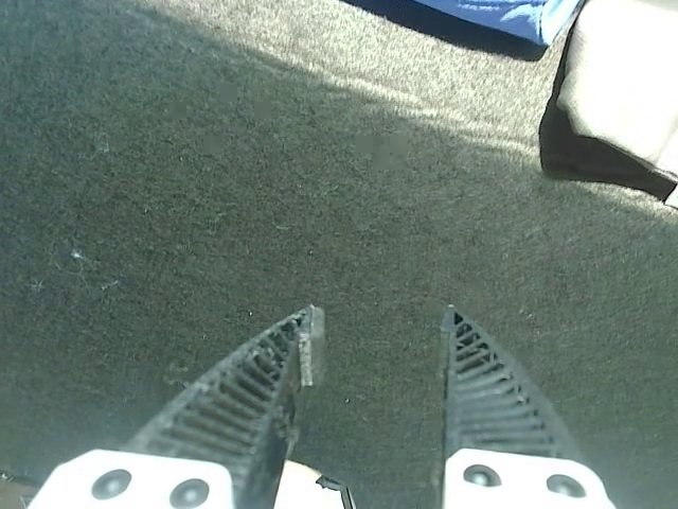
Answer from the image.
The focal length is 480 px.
distance camera the point at column 32, row 53
a) 24.0cm
b) 14.7cm
c) 39.1cm
d) 63.8cm
a
distance camera the point at column 608, row 297
a) 26.7cm
b) 14.7cm
a
distance camera the point at column 540, row 180
a) 11.8cm
b) 55.2cm
c) 5.5cm
d) 25.5cm
d
distance camera the point at column 484, row 273
a) 12.2cm
b) 26.5cm
b
distance camera the point at column 17, row 180
a) 13.6cm
b) 7.3cm
c) 25.1cm
c
distance camera the point at column 132, row 84
a) 7.8cm
b) 13.8cm
c) 24.3cm
c
From where this photo was taken, how far away is the point at column 368, row 239?
a) 26.0cm
b) 42.9cm
a
